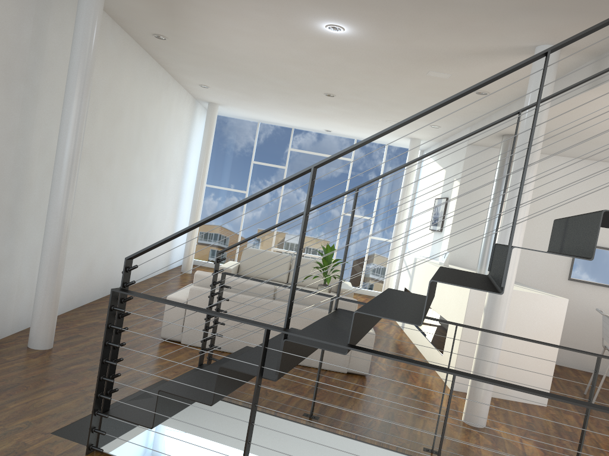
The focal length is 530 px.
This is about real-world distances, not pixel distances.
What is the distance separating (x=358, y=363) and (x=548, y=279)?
2.82m

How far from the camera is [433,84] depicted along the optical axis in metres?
4.48

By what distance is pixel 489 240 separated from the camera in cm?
502

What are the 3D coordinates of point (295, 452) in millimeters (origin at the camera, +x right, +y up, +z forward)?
(-48, -1184, 2963)

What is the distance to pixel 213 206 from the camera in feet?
27.6

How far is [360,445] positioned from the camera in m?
2.86

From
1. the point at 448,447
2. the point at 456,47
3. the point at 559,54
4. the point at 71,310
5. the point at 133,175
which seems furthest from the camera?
the point at 133,175

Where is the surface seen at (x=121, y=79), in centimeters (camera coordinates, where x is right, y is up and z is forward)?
(-160, 142, 460)

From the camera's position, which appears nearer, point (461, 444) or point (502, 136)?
point (461, 444)

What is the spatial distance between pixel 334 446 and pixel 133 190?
357cm

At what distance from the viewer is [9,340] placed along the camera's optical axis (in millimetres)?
3414

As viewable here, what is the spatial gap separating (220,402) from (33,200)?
185cm

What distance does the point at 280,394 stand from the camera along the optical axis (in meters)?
3.30

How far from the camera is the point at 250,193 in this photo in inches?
331

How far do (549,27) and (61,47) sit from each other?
3.05 metres

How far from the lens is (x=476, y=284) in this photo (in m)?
2.00

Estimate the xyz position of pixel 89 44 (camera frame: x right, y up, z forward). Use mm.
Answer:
(-1321, 1216, 3241)

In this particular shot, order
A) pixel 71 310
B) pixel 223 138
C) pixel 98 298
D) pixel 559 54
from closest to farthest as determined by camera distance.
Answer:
pixel 559 54 < pixel 71 310 < pixel 98 298 < pixel 223 138

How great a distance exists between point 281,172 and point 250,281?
4.58m

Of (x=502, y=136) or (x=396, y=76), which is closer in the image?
(x=396, y=76)

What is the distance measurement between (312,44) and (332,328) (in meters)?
2.48

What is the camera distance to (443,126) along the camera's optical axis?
241 inches

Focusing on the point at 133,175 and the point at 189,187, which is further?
the point at 189,187
